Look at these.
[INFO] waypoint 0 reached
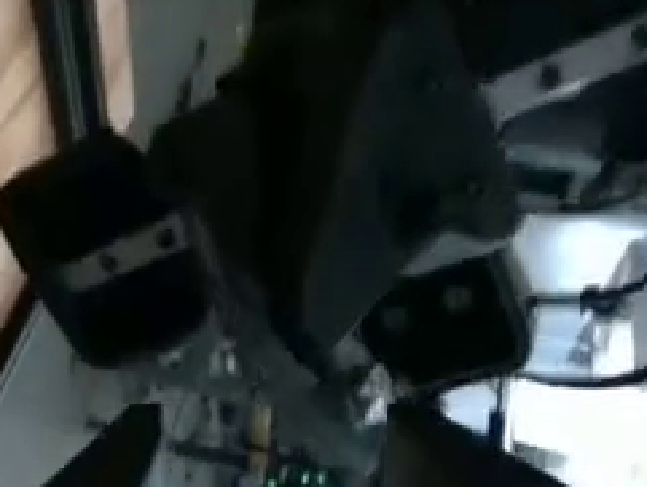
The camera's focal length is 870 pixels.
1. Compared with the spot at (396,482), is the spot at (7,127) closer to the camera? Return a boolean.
false
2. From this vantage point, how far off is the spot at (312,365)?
approx. 14.7cm
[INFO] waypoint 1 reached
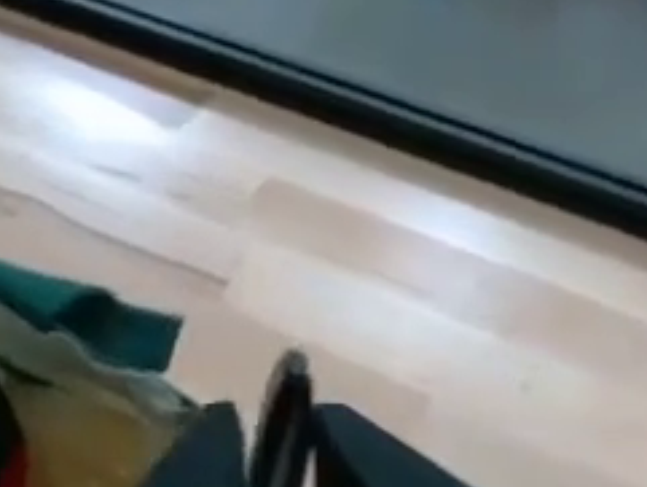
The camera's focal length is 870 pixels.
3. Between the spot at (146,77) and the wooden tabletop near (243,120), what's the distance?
approx. 6.2cm
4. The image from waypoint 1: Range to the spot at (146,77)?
approx. 47.4cm
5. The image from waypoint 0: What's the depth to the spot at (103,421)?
approx. 390.5cm
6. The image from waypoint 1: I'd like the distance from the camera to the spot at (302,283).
approx. 38.5cm
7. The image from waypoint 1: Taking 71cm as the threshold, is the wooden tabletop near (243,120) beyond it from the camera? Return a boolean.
false
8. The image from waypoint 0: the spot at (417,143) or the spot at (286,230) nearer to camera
the spot at (286,230)
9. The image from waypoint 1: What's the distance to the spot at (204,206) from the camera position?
approx. 41.0cm
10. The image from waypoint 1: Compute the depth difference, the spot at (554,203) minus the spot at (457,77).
approx. -163.3cm
